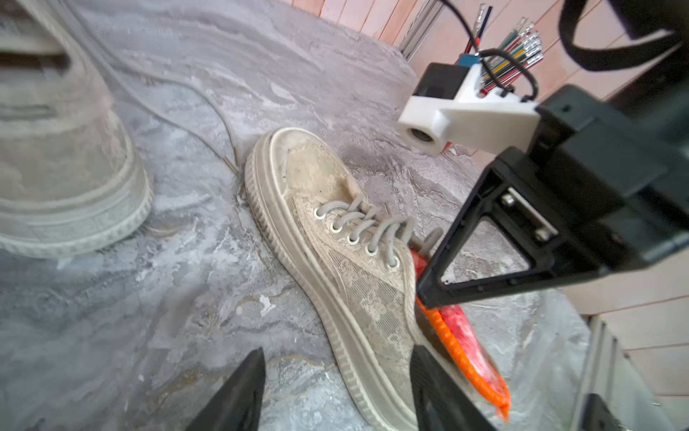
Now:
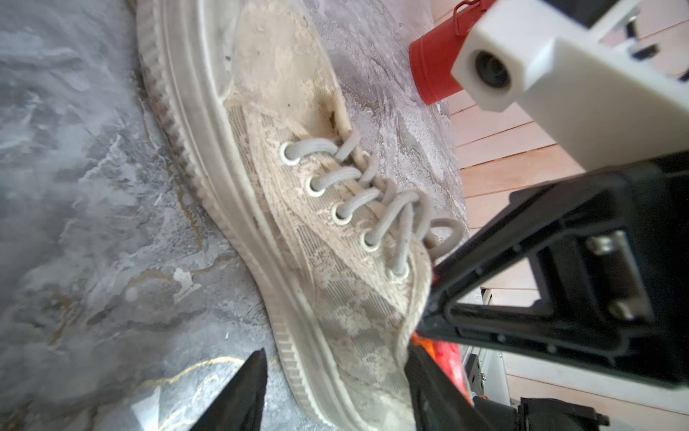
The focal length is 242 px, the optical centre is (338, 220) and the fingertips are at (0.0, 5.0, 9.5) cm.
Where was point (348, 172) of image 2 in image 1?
[353, 214]
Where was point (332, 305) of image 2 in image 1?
[358, 298]
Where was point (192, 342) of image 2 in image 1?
[274, 342]
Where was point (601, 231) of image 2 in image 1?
[502, 192]
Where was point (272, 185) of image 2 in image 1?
[312, 231]
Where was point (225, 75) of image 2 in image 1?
[283, 184]
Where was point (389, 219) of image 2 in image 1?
[379, 233]
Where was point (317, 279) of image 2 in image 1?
[345, 281]
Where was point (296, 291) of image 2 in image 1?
[335, 296]
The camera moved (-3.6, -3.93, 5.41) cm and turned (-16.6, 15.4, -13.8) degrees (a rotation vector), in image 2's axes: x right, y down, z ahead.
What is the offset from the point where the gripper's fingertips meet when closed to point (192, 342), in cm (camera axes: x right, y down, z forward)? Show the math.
In image 1: (274, 342)
Lens distortion: small
With the camera's turn undone = (274, 342) rotated by (16.6, -15.4, 13.8) degrees = (186, 247)
Parallax in y = 247 - 342 = -95 px
Pixels from centre = 247 - 220 = 27 px
Depth = (focal length * move down - pixels from centre * move ahead) / parallax = (242 * (-3.93) - 27 * 5.41) / (-95) = (-951.06 - 146.07) / (-95) = -1097.13 / (-95) = 11.5 cm
Right of the camera: about -6.9 cm
Down from the camera: about 5.5 cm
From the fingertips = (right, down, depth) - fingertips = (-6.9, 5.5, 11.5) - (0.0, 5.0, 9.5) = (-6.9, 0.5, 2.0) cm
Between the fingers? no
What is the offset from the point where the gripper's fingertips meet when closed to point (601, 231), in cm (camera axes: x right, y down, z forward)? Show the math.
In image 1: (502, 192)
Lens distortion: small
With the camera's turn undone = (502, 192) rotated by (16.6, -15.4, 13.8) degrees = (436, 156)
Parallax in x = 436 - 601 = -165 px
Pixels from centre = 436 - 338 = 98 px
Depth = (focal length * move right - pixels from centre * move ahead) / parallax = (242 * (-3.6) - 98 * 5.41) / (-165) = (-871.2 - 530.18) / (-165) = -1401.38 / (-165) = 8.5 cm
Right of the camera = (x - centre x) * depth / focal length = (601 - 338) * 8.5 / 242 = 9.2 cm
Down from the camera = (y - centre y) * depth / focal length = (231 - 220) * 8.5 / 242 = 0.4 cm
From the fingertips = (right, down, depth) - fingertips = (9.2, 0.4, 8.5) - (0.0, 5.0, 9.5) = (9.2, -4.6, -1.0) cm
Between the fingers? no
